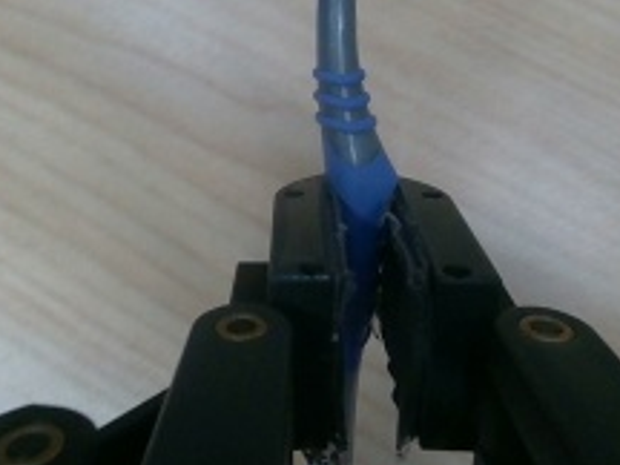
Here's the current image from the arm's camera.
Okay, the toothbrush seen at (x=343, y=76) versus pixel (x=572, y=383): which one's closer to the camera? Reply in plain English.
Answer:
Between pixel (x=572, y=383) and the toothbrush seen at (x=343, y=76), the nearer to the camera turns out to be pixel (x=572, y=383).
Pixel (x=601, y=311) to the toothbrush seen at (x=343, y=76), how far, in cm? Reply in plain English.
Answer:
The distance from pixel (x=601, y=311) to the toothbrush seen at (x=343, y=76) is 11.1 cm.
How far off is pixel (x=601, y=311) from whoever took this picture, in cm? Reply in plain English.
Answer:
The z-distance from the camera to pixel (x=601, y=311) is 16.5 cm.
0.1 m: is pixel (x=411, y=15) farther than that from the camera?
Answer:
yes
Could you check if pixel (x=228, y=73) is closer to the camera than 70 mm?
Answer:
no
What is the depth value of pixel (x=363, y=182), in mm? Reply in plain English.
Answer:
The range from the camera to pixel (x=363, y=182) is 97 mm.
